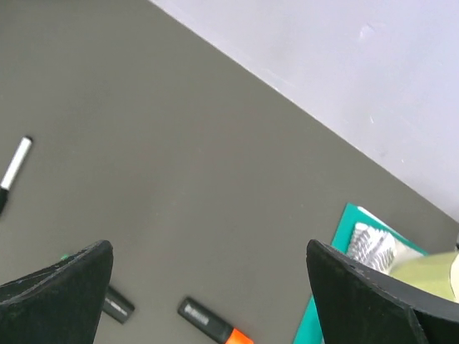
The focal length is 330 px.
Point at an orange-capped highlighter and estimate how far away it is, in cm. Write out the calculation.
Location: (229, 336)
Edge pixels: (209, 336), (222, 319)
Size in the image = sqrt((222 - 209)^2 + (336 - 319)^2) = 21 px
True size: about 2.6 cm
Depth = focal length * true size / size in the image = 330 * 2.6 / 21 = 40.9 cm
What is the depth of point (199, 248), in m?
0.441
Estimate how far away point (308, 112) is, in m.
0.541
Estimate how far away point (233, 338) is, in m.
0.411
